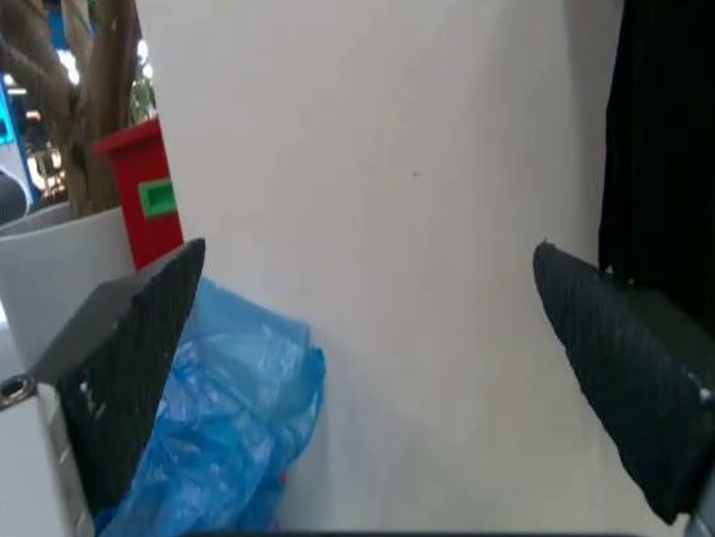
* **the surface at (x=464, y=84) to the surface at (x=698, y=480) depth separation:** 33.9 centimetres
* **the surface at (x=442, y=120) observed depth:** 42.8 centimetres
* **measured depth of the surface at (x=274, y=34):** 41.5 centimetres
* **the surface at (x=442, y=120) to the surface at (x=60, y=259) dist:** 64.9 centimetres
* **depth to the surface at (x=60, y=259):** 67.9 centimetres
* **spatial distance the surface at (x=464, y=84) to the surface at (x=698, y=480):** 38.0 centimetres
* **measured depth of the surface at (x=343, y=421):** 51.9 centimetres
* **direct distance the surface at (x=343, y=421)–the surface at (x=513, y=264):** 24.2 centimetres
